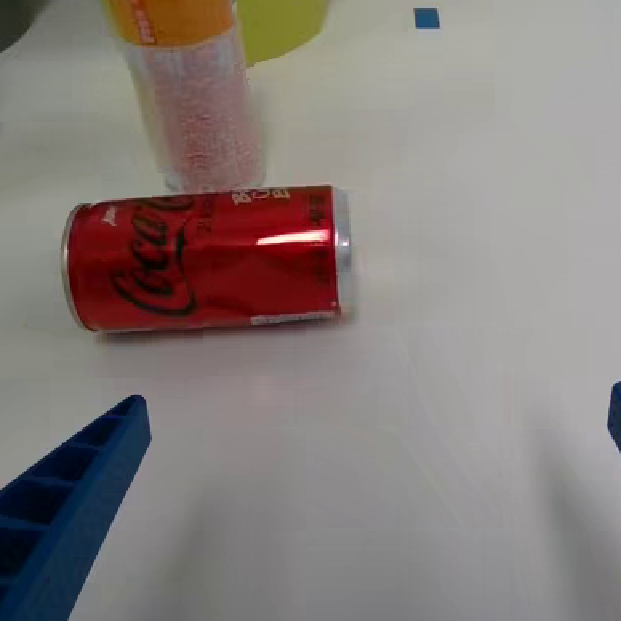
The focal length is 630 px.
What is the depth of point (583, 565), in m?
0.190
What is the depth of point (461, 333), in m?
0.256
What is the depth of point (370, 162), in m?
0.343
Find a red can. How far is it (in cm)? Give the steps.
Pixel: (242, 258)
Opposite edges: (62, 270), (351, 249)
Span in the image = √((351 − 62)² + (270 − 249)²) = 290 px
True span ≈ 10.4 cm
Depth = focal length × true span ÷ span in the image = 630 × 10.4 ÷ 290 = 22.6 cm
